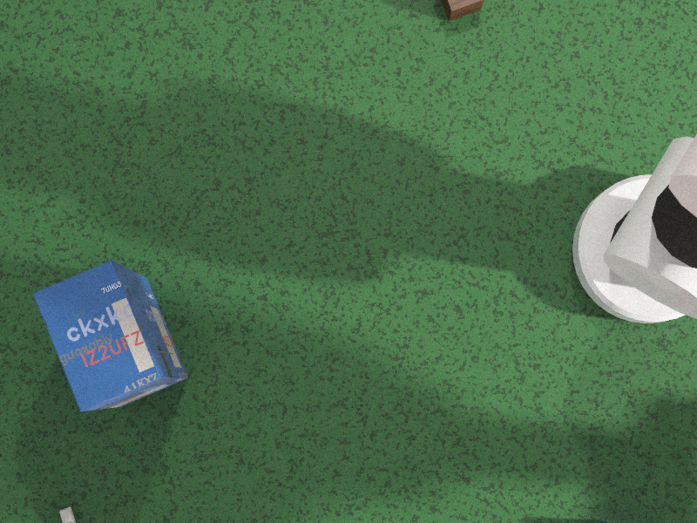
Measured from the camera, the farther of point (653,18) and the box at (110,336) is point (653,18).
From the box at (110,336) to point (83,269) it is 7.5 inches.
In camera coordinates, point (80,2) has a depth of 44.1 inches.
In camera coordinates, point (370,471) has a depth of 42.6 inches.
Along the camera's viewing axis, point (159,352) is 38.2 inches out.
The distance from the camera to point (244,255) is 43.3 inches.
